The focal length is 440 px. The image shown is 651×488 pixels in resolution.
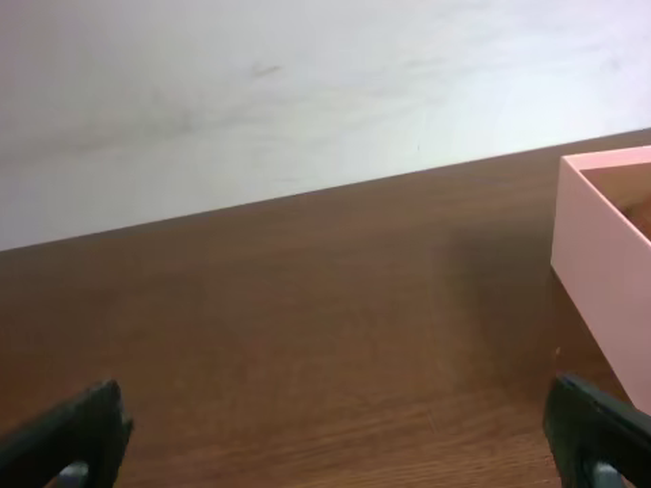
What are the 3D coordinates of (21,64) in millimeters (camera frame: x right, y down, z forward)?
(-364, -215, 535)

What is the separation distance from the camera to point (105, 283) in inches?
20.14

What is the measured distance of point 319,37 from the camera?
537 mm

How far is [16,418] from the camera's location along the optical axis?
351 mm

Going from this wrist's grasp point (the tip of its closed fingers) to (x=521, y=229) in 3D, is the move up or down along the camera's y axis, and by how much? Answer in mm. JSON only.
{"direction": "up", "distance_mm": 49}

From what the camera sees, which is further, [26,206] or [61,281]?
[26,206]

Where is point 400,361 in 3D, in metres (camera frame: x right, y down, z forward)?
(0.056, 0.087, 0.326)

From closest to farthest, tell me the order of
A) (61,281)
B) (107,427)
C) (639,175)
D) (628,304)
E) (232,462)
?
(107,427) → (628,304) → (232,462) → (639,175) → (61,281)

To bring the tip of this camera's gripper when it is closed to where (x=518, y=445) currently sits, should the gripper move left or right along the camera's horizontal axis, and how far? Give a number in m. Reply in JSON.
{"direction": "right", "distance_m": 0.111}

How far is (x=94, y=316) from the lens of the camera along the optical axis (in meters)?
0.457

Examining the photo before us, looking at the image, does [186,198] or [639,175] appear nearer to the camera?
[639,175]

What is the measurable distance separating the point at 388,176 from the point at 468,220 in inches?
6.90

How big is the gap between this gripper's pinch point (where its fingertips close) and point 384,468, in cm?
19.2

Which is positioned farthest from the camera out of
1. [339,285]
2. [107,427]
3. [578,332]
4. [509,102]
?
[509,102]

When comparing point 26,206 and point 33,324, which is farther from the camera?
point 26,206

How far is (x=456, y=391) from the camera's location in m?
0.293

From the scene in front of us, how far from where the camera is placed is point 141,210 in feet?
2.085

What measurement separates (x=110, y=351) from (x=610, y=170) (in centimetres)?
45.0

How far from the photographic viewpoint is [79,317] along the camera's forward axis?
460 mm

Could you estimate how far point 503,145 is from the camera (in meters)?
0.615

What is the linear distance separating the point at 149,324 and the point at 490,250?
0.337 metres

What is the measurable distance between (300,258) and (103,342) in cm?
20.5

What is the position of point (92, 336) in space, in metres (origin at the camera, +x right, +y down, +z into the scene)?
(-0.222, 0.089, 0.427)

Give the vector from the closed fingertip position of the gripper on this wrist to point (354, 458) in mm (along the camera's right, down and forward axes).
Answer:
(16, 97, 171)

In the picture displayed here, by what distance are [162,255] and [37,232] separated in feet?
0.777

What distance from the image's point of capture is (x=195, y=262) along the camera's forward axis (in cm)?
51.6

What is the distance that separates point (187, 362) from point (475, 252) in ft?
0.928
